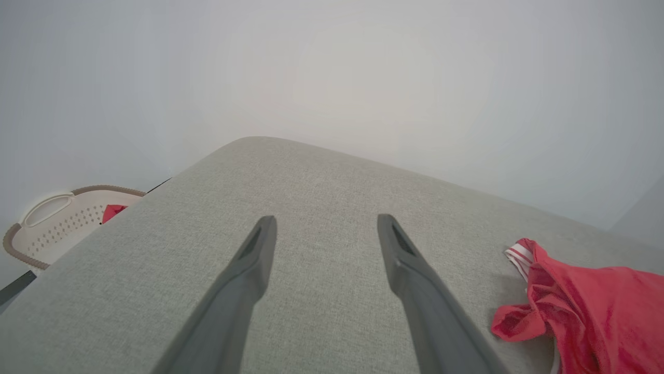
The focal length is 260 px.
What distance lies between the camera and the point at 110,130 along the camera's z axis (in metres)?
0.708

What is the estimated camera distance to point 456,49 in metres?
0.554

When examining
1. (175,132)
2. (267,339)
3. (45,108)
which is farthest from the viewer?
(175,132)

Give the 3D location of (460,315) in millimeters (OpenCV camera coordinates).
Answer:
(34, 35, 64)

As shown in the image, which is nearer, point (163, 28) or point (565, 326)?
point (565, 326)

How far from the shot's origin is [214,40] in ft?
2.150

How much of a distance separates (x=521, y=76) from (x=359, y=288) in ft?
1.990

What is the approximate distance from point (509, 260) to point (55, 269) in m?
0.463

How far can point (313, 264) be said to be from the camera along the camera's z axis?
0.857 ft

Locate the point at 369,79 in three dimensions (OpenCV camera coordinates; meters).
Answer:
(0.096, -0.243, 0.622)

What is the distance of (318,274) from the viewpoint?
253 millimetres

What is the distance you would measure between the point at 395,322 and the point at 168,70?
85.1 centimetres

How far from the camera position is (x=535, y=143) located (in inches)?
24.24

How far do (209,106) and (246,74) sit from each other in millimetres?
165

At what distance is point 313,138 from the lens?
2.376 ft

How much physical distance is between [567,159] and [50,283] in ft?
3.100

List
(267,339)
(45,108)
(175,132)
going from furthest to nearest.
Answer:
1. (175,132)
2. (45,108)
3. (267,339)

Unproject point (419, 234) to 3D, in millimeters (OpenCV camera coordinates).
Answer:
(110, 69, 314)

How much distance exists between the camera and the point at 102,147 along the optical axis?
0.698 meters

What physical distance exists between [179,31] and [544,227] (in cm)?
90.3

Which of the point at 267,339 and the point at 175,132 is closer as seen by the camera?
the point at 267,339

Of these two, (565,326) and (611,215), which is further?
(611,215)

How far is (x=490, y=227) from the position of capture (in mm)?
337
